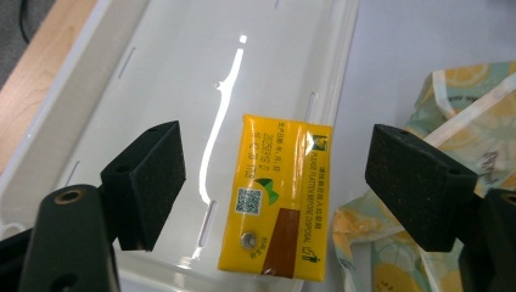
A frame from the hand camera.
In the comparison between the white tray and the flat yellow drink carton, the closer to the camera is the flat yellow drink carton.
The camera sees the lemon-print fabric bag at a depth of 6 inches.
